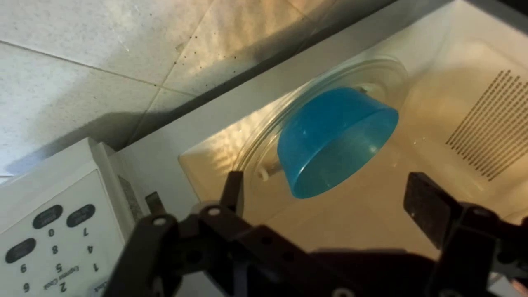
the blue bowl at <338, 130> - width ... 9.7cm
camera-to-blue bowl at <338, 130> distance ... 23.2cm
